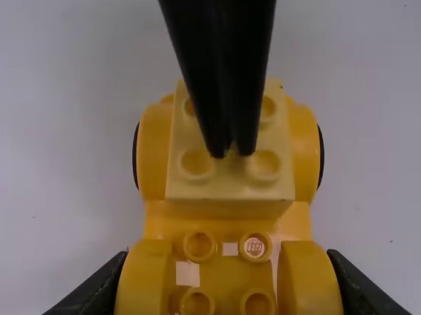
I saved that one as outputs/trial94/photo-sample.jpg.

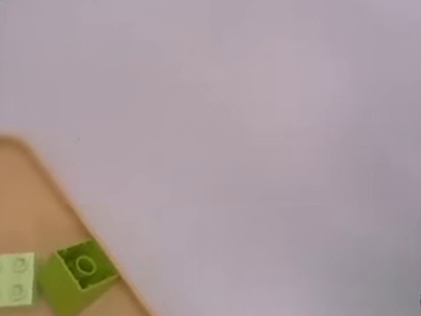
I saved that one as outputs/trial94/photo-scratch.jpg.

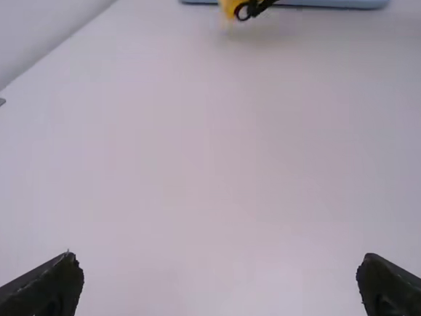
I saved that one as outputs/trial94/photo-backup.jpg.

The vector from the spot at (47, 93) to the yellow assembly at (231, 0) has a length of 0.286 m.
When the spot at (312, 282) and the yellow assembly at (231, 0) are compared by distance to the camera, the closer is the spot at (312, 282).
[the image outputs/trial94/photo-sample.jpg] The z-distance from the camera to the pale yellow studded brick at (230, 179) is 0.076 m.
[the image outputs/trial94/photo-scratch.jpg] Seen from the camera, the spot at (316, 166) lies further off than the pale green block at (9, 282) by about 0.051 m.
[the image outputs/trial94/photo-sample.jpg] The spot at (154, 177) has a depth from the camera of 0.091 m.
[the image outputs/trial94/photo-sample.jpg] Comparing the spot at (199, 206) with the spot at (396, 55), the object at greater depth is the spot at (396, 55).
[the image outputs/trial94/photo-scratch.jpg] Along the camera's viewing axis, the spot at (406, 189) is 0.358 m out.
